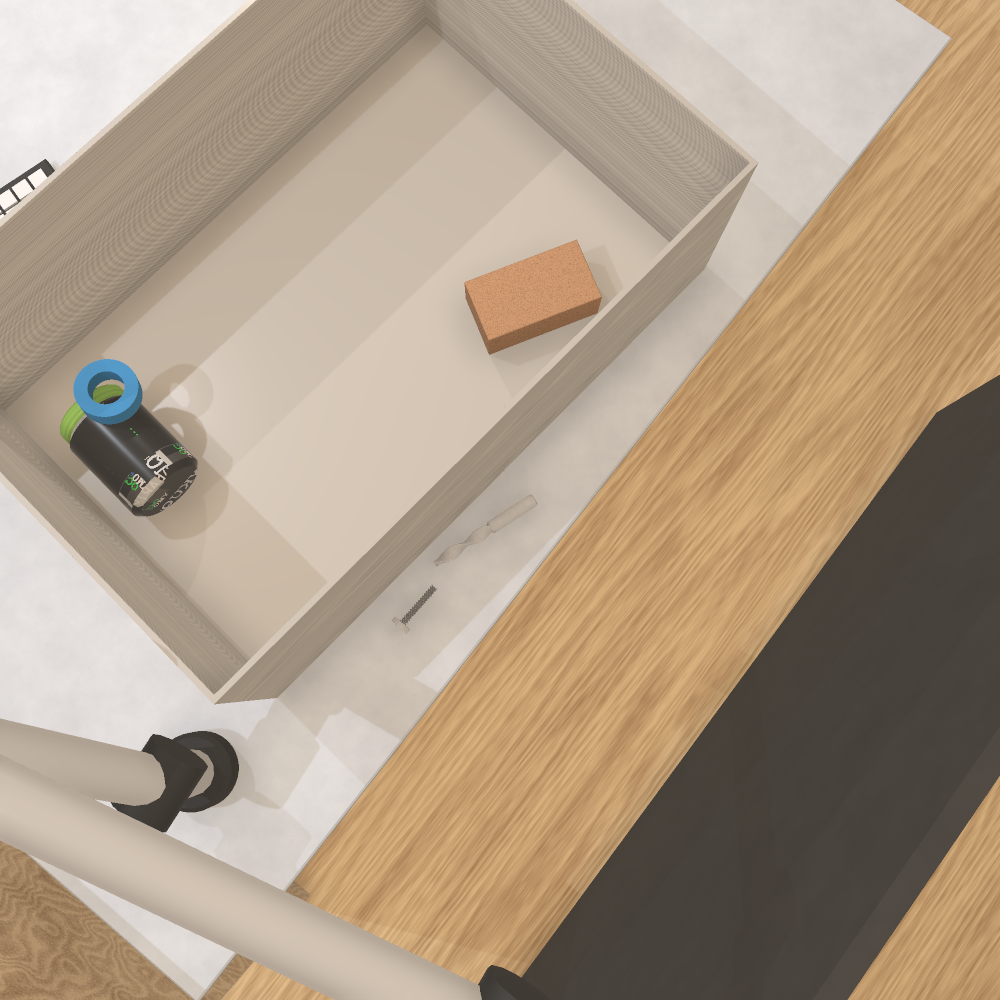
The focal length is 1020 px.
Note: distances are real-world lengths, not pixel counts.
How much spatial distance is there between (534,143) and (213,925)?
2.635 ft

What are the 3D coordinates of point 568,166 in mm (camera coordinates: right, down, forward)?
(71, -345, 1057)

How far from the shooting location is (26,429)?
1.009 meters

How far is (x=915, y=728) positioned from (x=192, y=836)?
0.668 metres

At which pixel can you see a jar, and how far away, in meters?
(131, 455), 0.926 meters

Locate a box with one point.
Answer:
(532,297)

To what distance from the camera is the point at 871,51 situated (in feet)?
3.554

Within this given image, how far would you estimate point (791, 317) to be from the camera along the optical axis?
1826mm

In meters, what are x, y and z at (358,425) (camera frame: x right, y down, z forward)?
(-0.140, -0.074, 1.010)

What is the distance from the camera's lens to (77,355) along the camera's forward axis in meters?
1.022

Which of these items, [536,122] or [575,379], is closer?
[575,379]

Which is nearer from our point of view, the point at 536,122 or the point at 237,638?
the point at 237,638

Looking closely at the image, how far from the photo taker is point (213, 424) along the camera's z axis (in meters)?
1.010

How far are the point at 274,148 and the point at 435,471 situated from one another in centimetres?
36.9

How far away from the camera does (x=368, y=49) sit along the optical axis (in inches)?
40.69

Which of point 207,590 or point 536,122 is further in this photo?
point 536,122

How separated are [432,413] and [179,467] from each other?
246 millimetres

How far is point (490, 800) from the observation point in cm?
168.4

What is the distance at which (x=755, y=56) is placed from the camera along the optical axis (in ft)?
3.550
